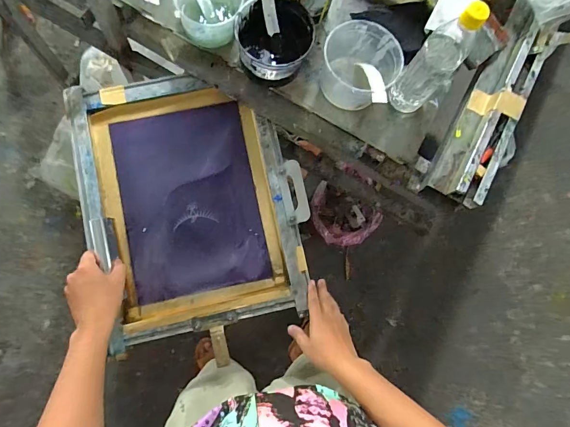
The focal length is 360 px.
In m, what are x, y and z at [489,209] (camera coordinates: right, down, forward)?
(0.892, -0.017, 1.613)

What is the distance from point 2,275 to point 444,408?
67.44 inches

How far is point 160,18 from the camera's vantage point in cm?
67.1

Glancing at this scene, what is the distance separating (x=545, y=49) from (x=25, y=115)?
170.3cm

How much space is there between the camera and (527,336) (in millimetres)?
1503

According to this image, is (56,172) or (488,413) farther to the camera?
(488,413)

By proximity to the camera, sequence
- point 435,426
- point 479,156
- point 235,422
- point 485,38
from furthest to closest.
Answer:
point 485,38
point 479,156
point 435,426
point 235,422

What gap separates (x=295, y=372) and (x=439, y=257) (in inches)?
34.92

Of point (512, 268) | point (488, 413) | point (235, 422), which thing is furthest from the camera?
point (512, 268)

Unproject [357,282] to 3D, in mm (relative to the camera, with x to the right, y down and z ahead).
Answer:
(292, 280, 1467)

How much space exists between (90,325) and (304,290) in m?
0.367

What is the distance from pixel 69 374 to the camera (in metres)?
0.439

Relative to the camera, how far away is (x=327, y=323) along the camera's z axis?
0.607 metres

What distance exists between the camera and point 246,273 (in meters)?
0.719

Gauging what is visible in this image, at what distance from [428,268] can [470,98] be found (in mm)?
864

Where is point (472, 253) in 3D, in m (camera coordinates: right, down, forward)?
(0.753, 0.160, 1.481)

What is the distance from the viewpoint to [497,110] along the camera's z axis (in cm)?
67.7

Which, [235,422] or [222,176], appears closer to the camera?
[235,422]

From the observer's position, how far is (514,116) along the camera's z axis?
2.192 ft

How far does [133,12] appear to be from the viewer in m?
0.665

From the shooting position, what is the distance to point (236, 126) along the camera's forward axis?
0.754 meters

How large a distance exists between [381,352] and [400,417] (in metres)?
1.048

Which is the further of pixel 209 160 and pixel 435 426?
pixel 209 160
